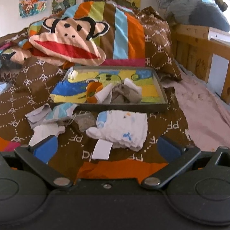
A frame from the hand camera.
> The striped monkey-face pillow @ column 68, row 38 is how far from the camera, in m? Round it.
About 0.60 m.
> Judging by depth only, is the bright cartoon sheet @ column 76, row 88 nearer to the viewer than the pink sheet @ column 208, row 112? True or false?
false
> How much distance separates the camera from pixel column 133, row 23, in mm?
Somewhere near 632 mm.
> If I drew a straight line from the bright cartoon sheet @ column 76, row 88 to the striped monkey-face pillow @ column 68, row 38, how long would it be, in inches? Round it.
It comes to 10 in.
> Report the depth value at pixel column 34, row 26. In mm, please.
610 mm.
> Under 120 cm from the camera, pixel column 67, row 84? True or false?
true
